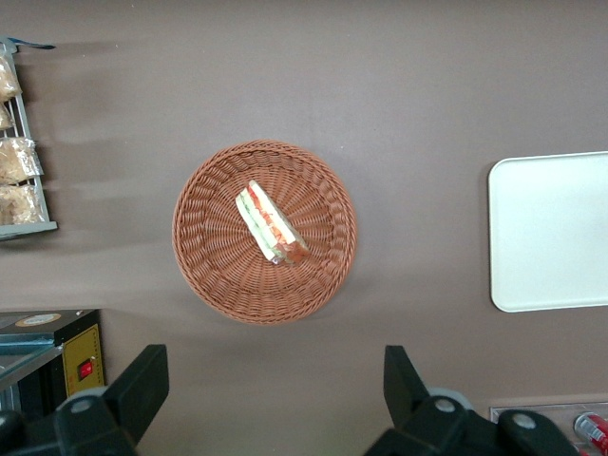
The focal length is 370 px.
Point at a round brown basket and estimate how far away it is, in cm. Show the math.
Position in the image: (215, 267)
Endpoints: (176, 254), (354, 210)
Size in pixels = √((354 − 176)² + (254 − 210)²) = 183 px
Physical size ≈ 29.2 cm
Depth = focal length × physical size / size in pixels = 370 × 29.2 / 183 = 59.0 cm
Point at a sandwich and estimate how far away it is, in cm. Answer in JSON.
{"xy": [269, 224], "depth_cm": 52.9}
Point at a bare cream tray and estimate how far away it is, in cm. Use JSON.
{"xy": [552, 233], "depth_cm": 63.1}
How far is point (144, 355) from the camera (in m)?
0.135
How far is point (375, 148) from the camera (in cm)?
62.3
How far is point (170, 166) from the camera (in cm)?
63.1
